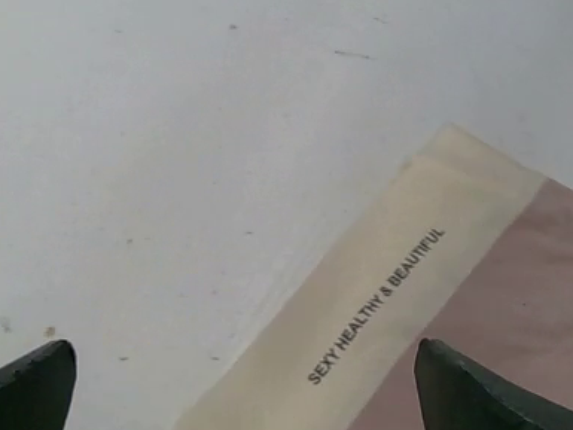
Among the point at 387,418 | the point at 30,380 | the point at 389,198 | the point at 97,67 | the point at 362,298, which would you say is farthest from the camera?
the point at 97,67

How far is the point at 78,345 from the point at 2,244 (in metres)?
0.083

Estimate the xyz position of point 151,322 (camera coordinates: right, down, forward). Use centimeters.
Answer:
(-8.0, 6.4, 34.0)

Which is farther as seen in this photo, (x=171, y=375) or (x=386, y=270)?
(x=386, y=270)

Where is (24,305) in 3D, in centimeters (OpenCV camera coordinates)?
(-15.7, 5.4, 34.1)

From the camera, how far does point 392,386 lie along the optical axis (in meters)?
0.330

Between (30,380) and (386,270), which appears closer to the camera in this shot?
(30,380)

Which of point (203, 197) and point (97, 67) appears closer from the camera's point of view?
point (203, 197)

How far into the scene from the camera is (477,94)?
0.413m

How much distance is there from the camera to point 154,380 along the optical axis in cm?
32.6

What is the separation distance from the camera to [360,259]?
360 millimetres

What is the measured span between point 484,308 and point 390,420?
90mm

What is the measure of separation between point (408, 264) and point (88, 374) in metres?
0.202

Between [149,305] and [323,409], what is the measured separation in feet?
0.391

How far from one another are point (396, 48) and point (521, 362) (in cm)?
23.2

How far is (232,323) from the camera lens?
1.120 feet

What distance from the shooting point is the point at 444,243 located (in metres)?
0.366

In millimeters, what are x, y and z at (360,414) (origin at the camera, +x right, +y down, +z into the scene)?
(42, 113, 322)

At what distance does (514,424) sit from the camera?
90 mm

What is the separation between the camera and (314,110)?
1.321 ft

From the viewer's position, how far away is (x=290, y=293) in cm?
35.0

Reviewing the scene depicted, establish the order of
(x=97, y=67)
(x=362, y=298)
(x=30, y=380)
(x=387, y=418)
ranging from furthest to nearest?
1. (x=97, y=67)
2. (x=362, y=298)
3. (x=387, y=418)
4. (x=30, y=380)

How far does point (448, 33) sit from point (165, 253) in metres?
0.259
